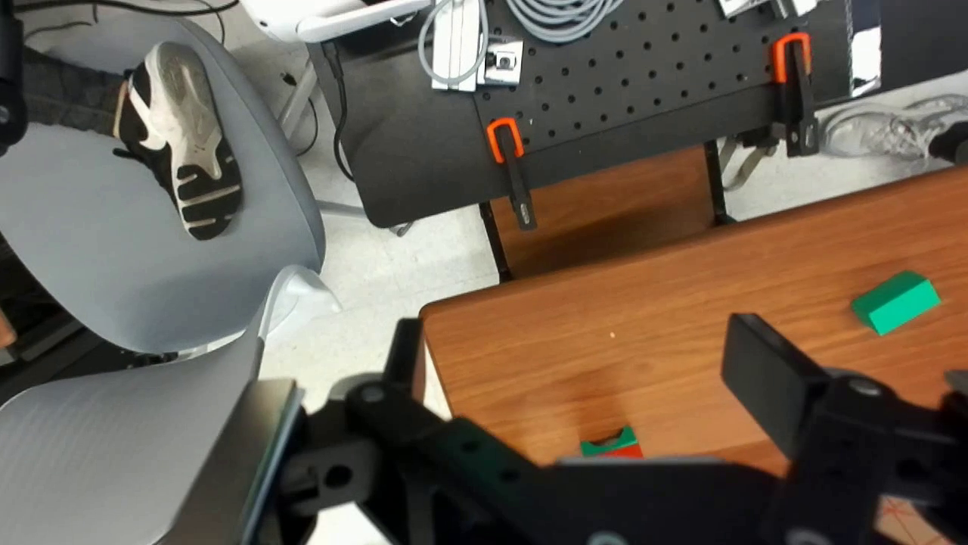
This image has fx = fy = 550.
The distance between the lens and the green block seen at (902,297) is 55 cm.
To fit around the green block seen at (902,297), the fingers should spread 4 cm.
